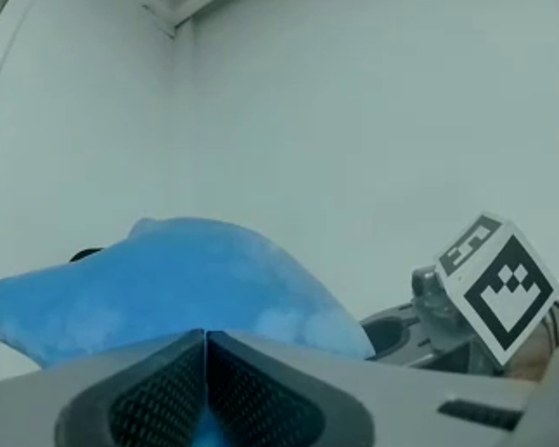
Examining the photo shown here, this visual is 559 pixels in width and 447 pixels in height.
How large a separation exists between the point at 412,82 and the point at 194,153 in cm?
100.0

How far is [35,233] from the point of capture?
649 millimetres

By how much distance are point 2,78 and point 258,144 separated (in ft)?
3.546

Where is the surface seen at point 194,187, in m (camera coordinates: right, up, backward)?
(-0.405, 0.173, -1.215)

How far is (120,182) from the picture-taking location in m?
0.989

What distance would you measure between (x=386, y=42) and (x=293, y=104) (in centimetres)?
45.8

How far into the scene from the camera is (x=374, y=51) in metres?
0.946

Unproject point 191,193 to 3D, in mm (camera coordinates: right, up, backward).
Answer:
(-423, 148, -1218)

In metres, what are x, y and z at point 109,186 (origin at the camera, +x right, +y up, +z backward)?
(-0.708, 0.156, -0.941)

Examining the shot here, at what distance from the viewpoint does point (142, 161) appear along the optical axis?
111.0cm

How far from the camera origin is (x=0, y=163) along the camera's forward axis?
541 millimetres

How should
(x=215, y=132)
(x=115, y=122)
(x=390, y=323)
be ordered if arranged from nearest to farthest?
(x=390, y=323) < (x=115, y=122) < (x=215, y=132)

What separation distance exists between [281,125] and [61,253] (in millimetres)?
1016

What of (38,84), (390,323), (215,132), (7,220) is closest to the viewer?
(390,323)

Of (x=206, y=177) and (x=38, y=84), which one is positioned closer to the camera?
(x=38, y=84)

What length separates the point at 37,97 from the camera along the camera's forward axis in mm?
652

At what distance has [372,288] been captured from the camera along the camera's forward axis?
2.797 feet

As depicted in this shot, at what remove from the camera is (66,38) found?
0.748 meters

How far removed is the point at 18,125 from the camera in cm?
59.1

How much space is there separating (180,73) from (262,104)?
0.652m

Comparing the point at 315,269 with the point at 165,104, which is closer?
the point at 315,269

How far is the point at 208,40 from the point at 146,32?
389 millimetres

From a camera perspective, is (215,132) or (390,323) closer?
(390,323)
